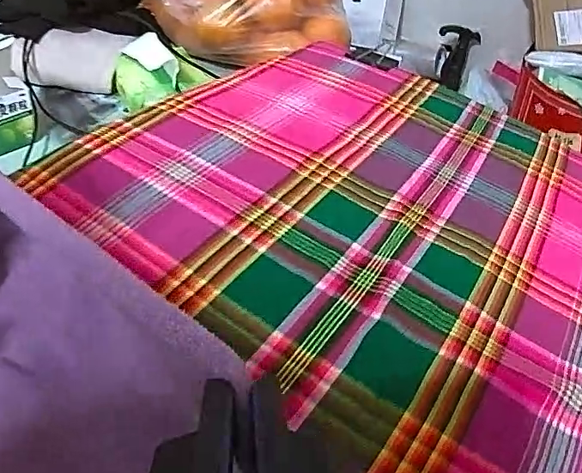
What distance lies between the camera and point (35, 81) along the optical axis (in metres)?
0.641

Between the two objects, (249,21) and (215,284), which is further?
(249,21)

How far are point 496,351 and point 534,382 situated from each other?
0.087 feet

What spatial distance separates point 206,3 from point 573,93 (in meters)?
0.710

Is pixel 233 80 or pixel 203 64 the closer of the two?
pixel 233 80

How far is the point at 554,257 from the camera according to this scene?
1.038ft

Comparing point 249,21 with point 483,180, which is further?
point 249,21

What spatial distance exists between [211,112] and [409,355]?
247mm

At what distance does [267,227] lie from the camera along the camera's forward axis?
307mm

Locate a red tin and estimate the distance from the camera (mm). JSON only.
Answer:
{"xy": [574, 117], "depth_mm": 919}

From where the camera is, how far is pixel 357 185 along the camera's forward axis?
13.73 inches

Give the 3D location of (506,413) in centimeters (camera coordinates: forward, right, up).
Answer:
(22.6, 10.4, -8.3)

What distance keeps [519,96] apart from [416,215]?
2.720ft

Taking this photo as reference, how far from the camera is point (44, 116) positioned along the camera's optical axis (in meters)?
0.587

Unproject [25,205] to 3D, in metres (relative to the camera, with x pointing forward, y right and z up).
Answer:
(0.141, -0.078, 0.010)

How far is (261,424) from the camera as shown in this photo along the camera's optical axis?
3.94 inches

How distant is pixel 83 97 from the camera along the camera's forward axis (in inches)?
24.67

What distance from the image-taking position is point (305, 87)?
452mm
